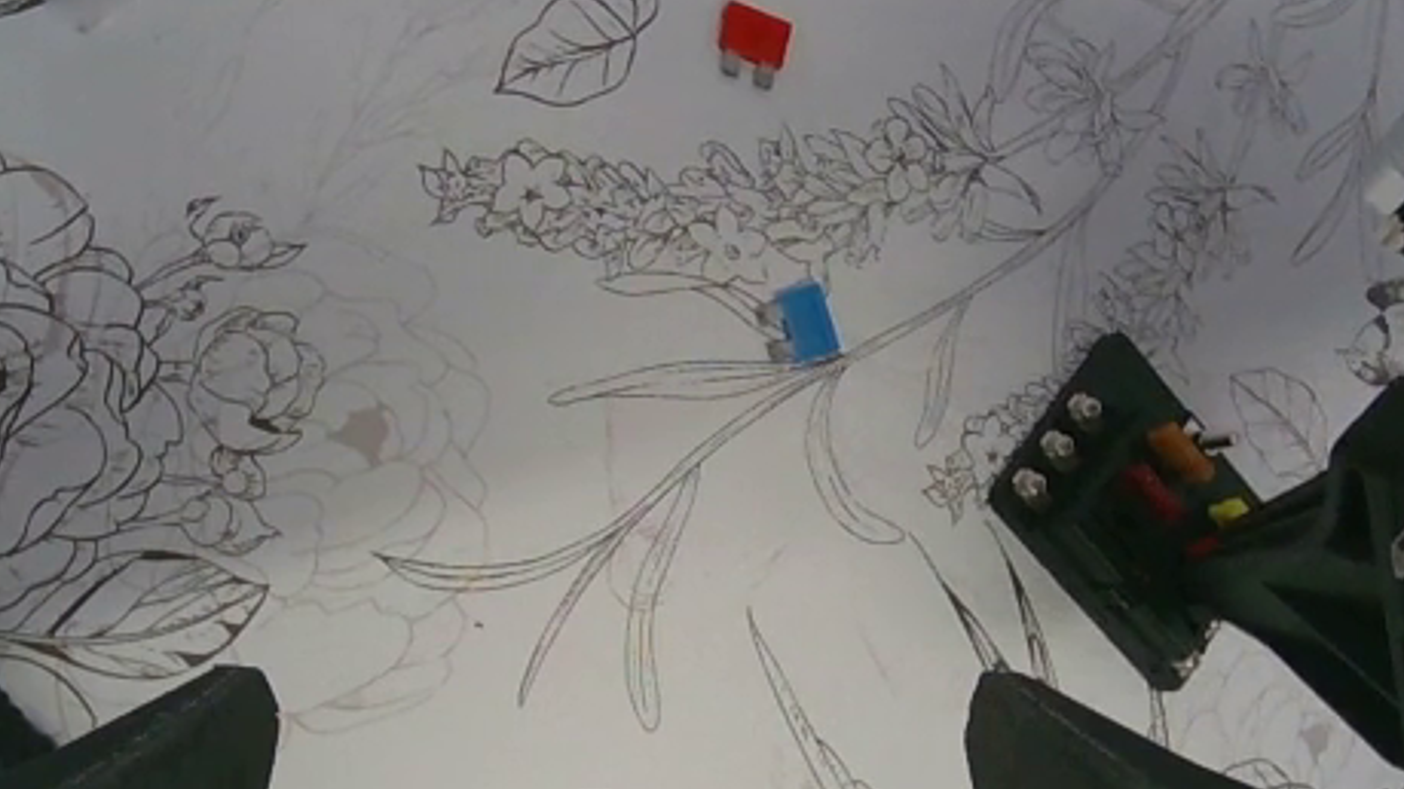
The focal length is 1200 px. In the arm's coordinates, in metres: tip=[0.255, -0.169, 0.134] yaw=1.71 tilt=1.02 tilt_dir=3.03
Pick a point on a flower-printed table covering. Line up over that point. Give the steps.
Flower-printed table covering: at (286, 322)
Spot straight below the gripper: (391, 677)
Gap right in the picture ≈ -0.025 m
Gap up in the picture ≈ 0.079 m
Picture right, in the arm's axes = (cos(yaw), sin(yaw)) = (cos(1.71), sin(1.71)) = (-0.139, 0.990)
Picture up, in the arm's axes = (-sin(yaw), cos(yaw)) = (-0.990, -0.139)
Move = gap right × picture right + gap up × picture up = -0.025 × (-0.139, 0.990) + 0.079 × (-0.990, -0.139) = (-0.075, -0.036) m
Goal = tip + move = (0.255, -0.169) + (-0.075, -0.036) = (0.180, -0.205) m
Distance to move = √((-0.075)² + (-0.036)²) = 0.083 m
Lined up before the move (within 0.02 m)? 0.083 ≥ 0.02, so no
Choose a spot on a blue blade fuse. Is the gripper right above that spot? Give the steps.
Blue blade fuse: at (796, 313)
Spot straight below the gripper: (391, 677)
Gap right in the picture ≈ 0.104 m
Gap up in the picture ≈ 0.093 m
Picture right, in the arm's axes = (cos(yaw), sin(yaw)) = (cos(1.71), sin(1.71)) = (-0.139, 0.990)
Picture up, in the arm's axes = (-sin(yaw), cos(yaw)) = (-0.990, -0.139)
Move = gap right × picture right + gap up × picture up = 0.104 × (-0.139, 0.990) + 0.093 × (-0.990, -0.139) = (-0.107, 0.090) m
Goal = tip + move = (0.255, -0.169) + (-0.107, 0.090) = (0.148, -0.079) m
Distance to move = √((-0.107)² + 0.090²) = 0.140 m
Lined up (within 0.02 m)? 0.140 ≥ 0.02, so no
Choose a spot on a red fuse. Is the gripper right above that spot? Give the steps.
Red fuse: at (757, 38)
Spot straight below the gripper: (391, 677)
Gap right in the picture ≈ 0.092 m
Gap up in the picture ≈ 0.166 m
Picture right, in the arm's axes = (cos(yaw), sin(yaw)) = (cos(1.71), sin(1.71)) = (-0.139, 0.990)
Picture up, in the arm's axes = (-sin(yaw), cos(yaw)) = (-0.990, -0.139)
Move = gap right × picture right + gap up × picture up = 0.092 × (-0.139, 0.990) + 0.166 × (-0.990, -0.139) = (-0.177, 0.068) m
Goal = tip + move = (0.255, -0.169) + (-0.177, 0.068) = (0.078, -0.101) m
Distance to move = √((-0.177)² + 0.068²) = 0.190 m
Lined up (within 0.02 m)? 0.190 ≥ 0.02, so no
